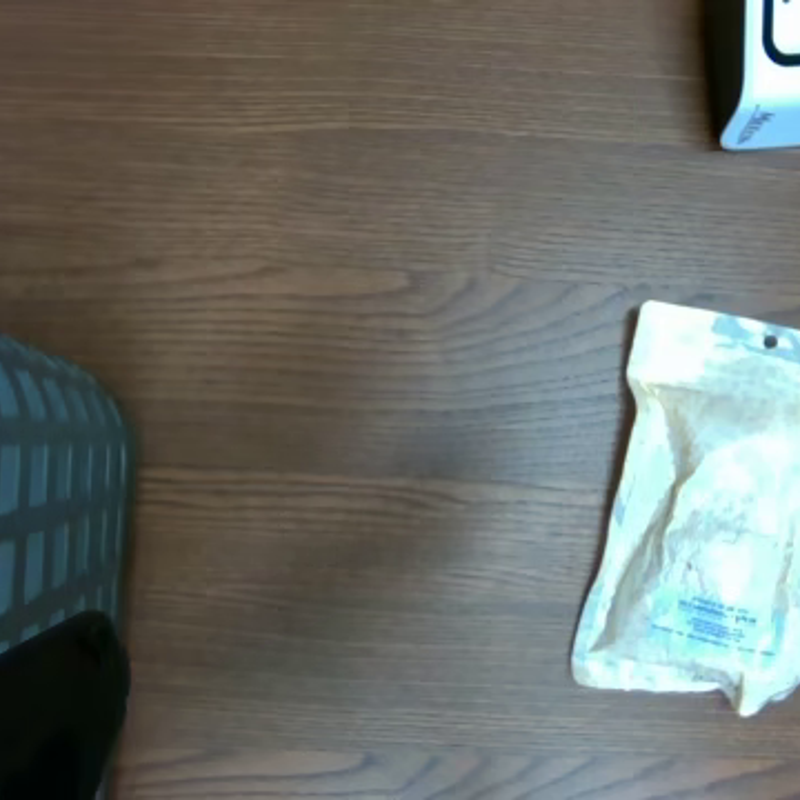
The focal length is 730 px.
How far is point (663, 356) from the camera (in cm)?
42.6
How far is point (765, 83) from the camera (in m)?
0.39
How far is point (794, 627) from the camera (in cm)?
40.7
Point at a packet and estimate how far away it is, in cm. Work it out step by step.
Location: (765, 398)
Endpoints: (703, 690), (775, 328)
Apparent size = √((775 − 703)² + (690 − 328)²) = 369 px
Physical size ≈ 21.6 cm
Depth = focal length × physical size / apparent size = 730 × 21.6 / 369 = 42.7 cm
